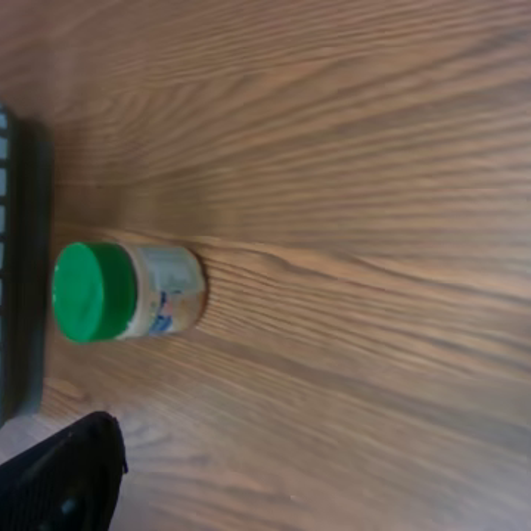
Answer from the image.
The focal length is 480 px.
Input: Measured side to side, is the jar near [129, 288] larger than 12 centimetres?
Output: No.
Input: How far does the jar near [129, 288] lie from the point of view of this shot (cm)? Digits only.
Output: 30.7
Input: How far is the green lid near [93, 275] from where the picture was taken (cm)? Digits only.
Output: 29.9
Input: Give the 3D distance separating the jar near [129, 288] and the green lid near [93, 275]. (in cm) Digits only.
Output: 2.2
